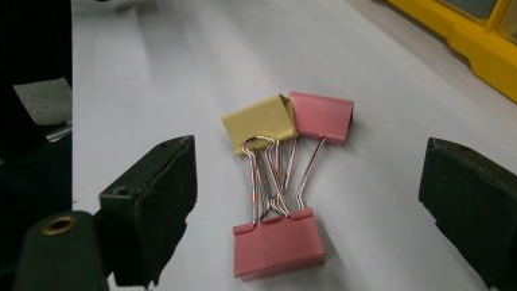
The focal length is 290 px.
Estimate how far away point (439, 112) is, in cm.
18.8
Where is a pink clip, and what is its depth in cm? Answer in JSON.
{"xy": [279, 247], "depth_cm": 13.8}
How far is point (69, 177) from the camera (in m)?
0.299
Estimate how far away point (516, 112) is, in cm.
17.9
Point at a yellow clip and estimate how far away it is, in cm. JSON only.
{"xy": [264, 119], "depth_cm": 17.7}
